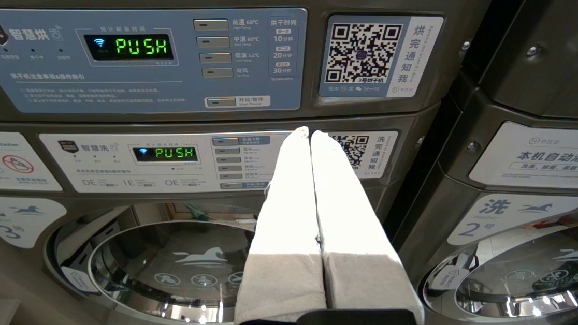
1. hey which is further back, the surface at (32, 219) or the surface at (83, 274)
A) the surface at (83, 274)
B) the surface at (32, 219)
A
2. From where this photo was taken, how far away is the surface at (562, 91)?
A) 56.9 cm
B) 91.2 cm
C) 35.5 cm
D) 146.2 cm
C
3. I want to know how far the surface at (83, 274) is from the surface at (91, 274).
1.5 cm
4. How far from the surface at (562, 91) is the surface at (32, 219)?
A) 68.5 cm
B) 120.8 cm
A
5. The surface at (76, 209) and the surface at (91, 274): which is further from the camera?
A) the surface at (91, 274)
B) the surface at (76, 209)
A
